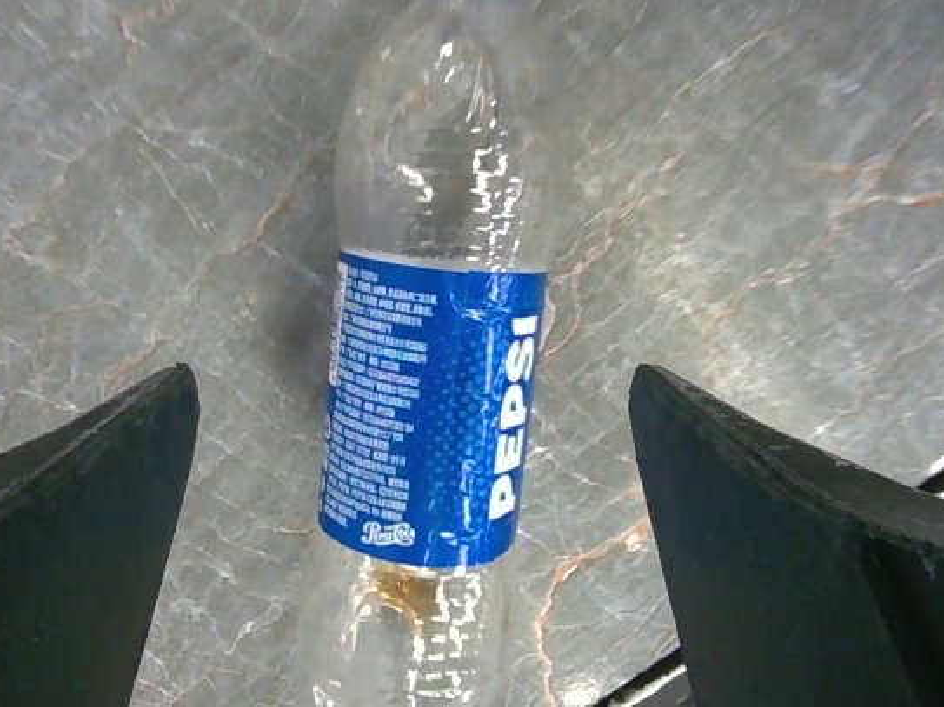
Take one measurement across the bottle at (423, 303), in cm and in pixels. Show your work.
Real size: about 5.3 cm
Opposite edges: (335, 297), (543, 313)
Apparent size = sqrt((543 - 335)^2 + (313 - 297)^2) = 209 px
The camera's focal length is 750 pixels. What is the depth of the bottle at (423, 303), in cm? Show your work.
Depth = focal length * real size / apparent size = 750 * 5.3 / 209 = 19.0 cm
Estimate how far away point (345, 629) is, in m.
0.202
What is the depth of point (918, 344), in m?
0.246
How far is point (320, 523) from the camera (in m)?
0.204
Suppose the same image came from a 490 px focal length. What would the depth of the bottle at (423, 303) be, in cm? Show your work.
Depth = focal length * real size / apparent size = 490 * 5.3 / 209 = 12.4 cm
